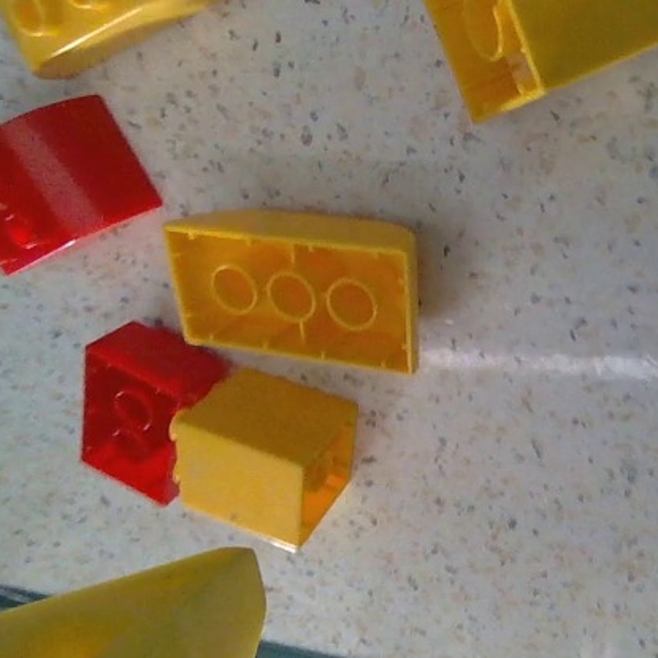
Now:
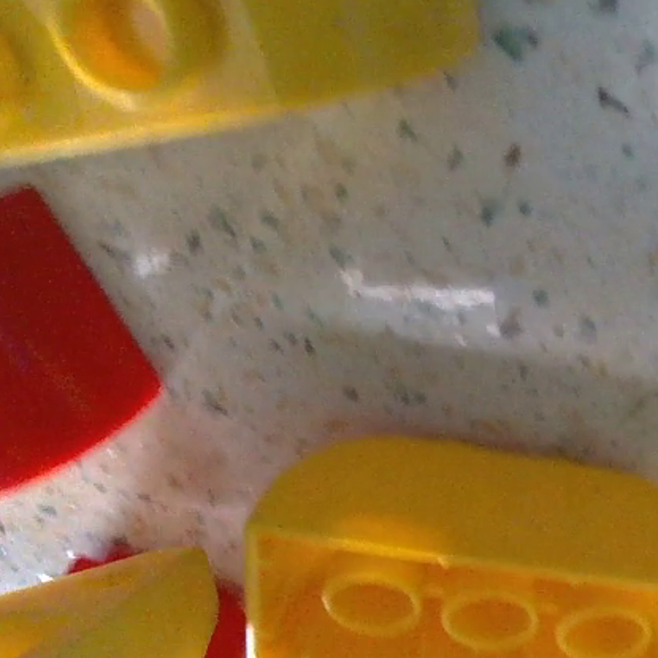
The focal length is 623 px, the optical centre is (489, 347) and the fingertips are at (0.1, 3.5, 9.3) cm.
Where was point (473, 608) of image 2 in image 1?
[280, 287]
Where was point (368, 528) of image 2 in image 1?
[216, 228]
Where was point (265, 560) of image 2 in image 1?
[174, 252]
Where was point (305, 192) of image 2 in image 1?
[200, 75]
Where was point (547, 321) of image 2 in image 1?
[322, 130]
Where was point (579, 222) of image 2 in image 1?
[317, 67]
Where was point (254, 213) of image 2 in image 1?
[182, 91]
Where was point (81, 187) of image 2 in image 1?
[118, 92]
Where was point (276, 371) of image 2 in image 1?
[209, 185]
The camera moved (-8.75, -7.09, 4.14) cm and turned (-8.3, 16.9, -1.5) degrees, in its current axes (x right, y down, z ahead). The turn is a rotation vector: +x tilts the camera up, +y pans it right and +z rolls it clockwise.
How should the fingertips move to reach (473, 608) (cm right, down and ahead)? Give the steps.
In image 1: (280, 287)
Lens distortion: small
With the camera's turn undone = (280, 287) rotated by (8.3, -16.9, 1.5) degrees = (38, 166)
Disparity in y = 166 − 608 = -442 px
Pixels from centre = 166 − 347 = -181 px
Depth = (focal length × move down − pixels from centre × move ahead) ÷ disparity = (623 × (-7.09) − (-181) × 4.14) ÷ (-442) = (-4417.07 − (-749.34)) ÷ (-442) = -3667.73 ÷ (-442) = 8.3 cm
Right of the camera = (x − centre x) × depth ÷ focal length = (473 − 489) × 8.3 ÷ 623 = -0.2 cm
Down from the camera = (y − centre y) × depth ÷ focal length = (608 − 347) × 8.3 ÷ 623 = 3.5 cm
Offset = (right, down, depth) − fingertips = (-0.2, 3.5, 8.3) − (0.1, 3.5, 9.3) = (-0.3, 0.0, -1.0) cm
Between the fingers? yes
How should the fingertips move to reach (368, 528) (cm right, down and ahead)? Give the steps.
In image 1: (216, 228)
Lens distortion: small
With the camera's turn undone = (216, 228) rotated by (8.3, -16.9, 1.5) degrees = (-60, 82)
Disparity in y = 82 − 528 = -446 px
Pixels from centre = 82 − 347 = -265 px
Depth = (focal length × move down − pixels from centre × move ahead) ÷ disparity = (623 × (-7.09) − (-265) × 4.14) ÷ (-446) = (-4417.07 − (-1097.1)) ÷ (-446) = -3319.97 ÷ (-446) = 7.4 cm
Right of the camera = (x − centre x) × depth ÷ focal length = (368 − 489) × 7.4 ÷ 623 = -1.4 cm
Down from the camera = (y − centre y) × depth ÷ focal length = (528 − 347) × 7.4 ÷ 623 = 2.1 cm
Offset = (right, down, depth) − fingertips = (-1.4, 2.1, 7.4) − (0.1, 3.5, 9.3) = (-1.5, -1.4, -1.9) cm
Between the fingers? no
